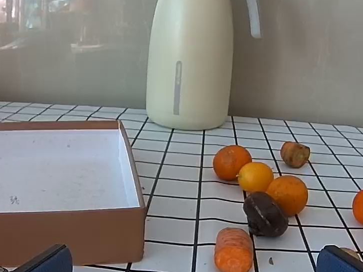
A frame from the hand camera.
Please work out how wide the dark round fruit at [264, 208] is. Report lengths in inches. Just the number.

1.2

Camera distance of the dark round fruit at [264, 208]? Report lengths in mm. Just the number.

297

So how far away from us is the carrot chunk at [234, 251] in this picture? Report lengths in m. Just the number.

0.255

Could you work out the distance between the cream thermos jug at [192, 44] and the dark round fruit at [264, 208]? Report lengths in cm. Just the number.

30.8

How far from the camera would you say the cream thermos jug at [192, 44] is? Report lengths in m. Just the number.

0.518

